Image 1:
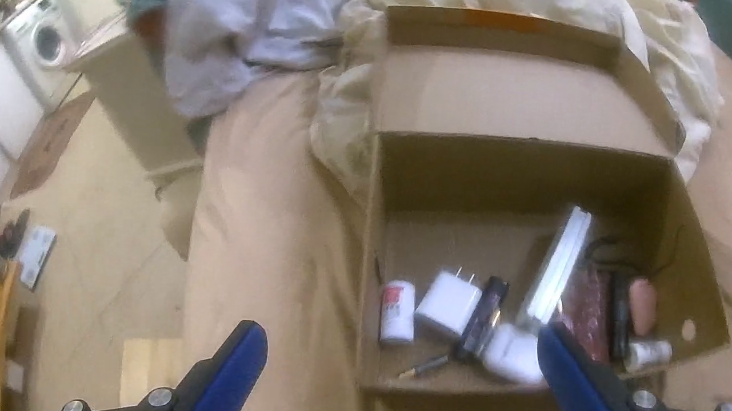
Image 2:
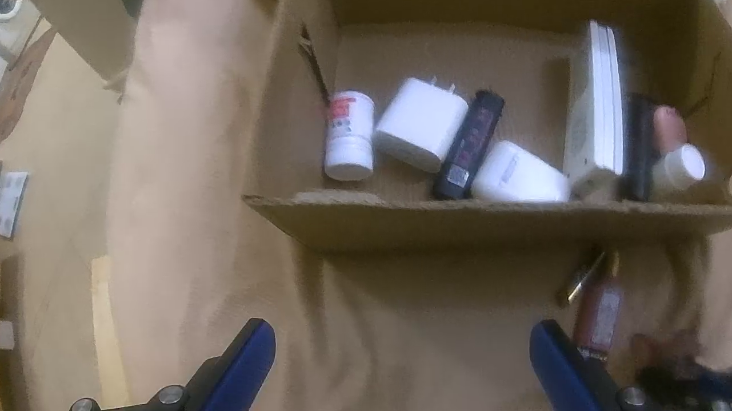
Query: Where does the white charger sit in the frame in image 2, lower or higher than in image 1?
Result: higher
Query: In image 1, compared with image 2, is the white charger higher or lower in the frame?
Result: lower
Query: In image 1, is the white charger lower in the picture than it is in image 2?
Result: yes
